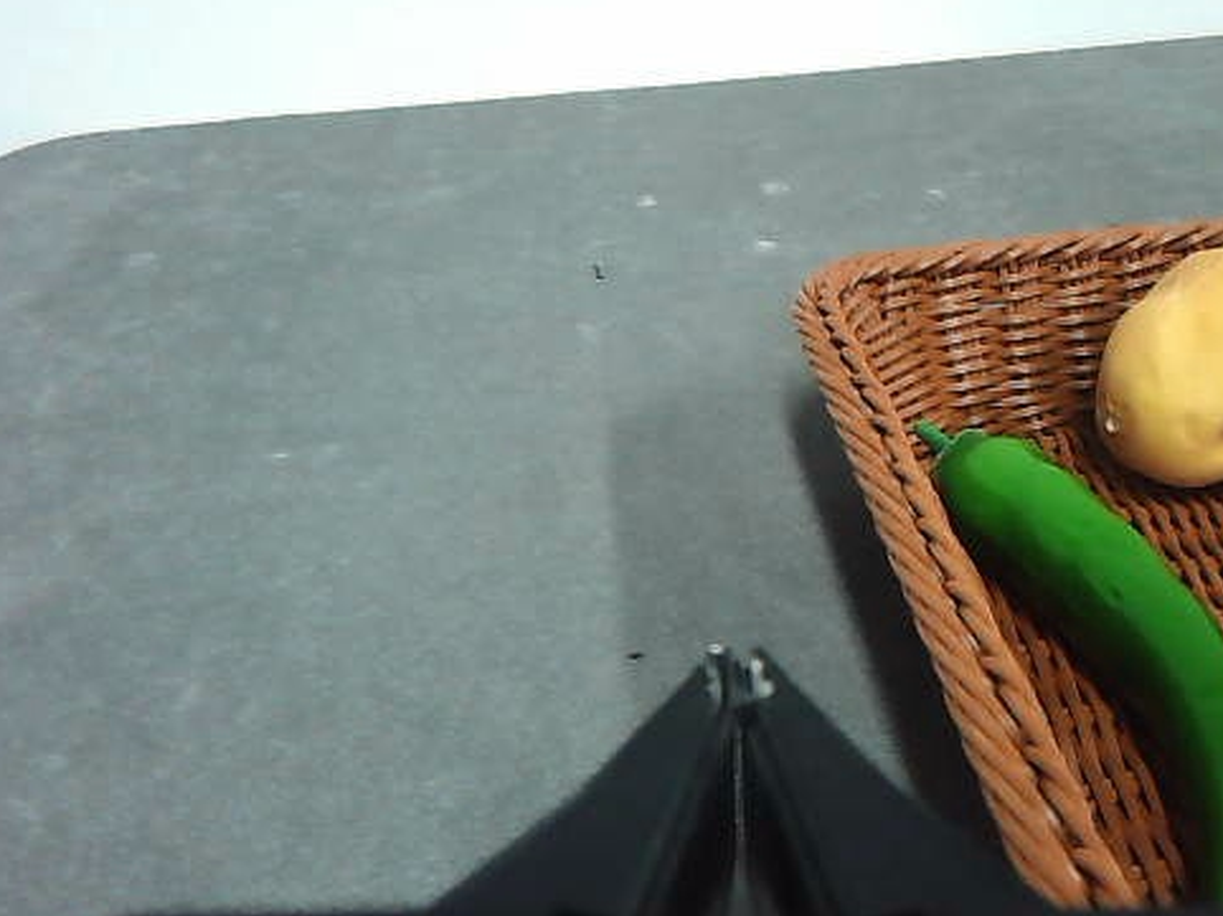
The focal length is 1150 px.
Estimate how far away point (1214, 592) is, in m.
0.299
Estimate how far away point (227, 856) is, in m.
0.256
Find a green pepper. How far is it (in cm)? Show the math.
Position in the image: (1064, 554)
Edges: (1090, 671), (1197, 599)
Span in the image = √((1197 - 1090)² + (671 - 599)²) = 129 px
Physical span ≈ 3.0 cm
Depth = focal length · physical span / span in the image = 1150 · 3.0 / 129 = 26.7 cm
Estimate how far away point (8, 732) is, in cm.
28.9
